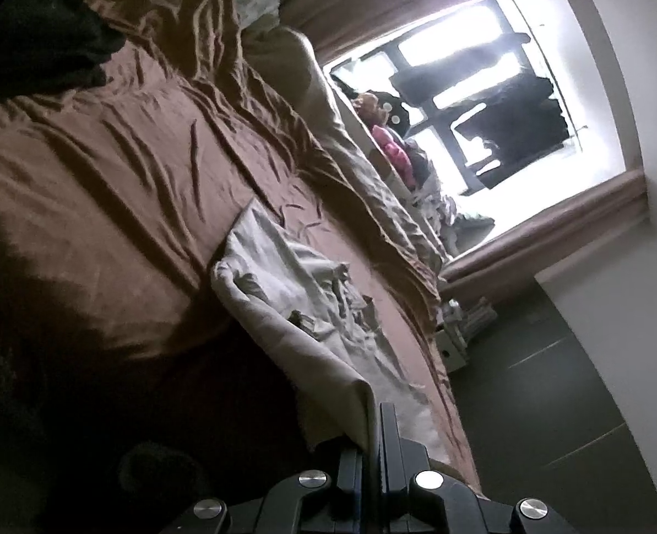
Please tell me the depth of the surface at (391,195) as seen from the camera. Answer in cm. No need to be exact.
It's roughly 148 centimeters from the lens.
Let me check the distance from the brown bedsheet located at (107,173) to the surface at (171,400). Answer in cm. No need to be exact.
Around 27 centimeters.
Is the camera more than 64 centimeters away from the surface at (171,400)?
no
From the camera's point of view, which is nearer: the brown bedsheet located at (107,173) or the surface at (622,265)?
The nearer one is the brown bedsheet located at (107,173).
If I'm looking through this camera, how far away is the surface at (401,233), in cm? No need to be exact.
It's 141 centimeters away.
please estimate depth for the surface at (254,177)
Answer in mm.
It's roughly 687 millimeters from the lens.
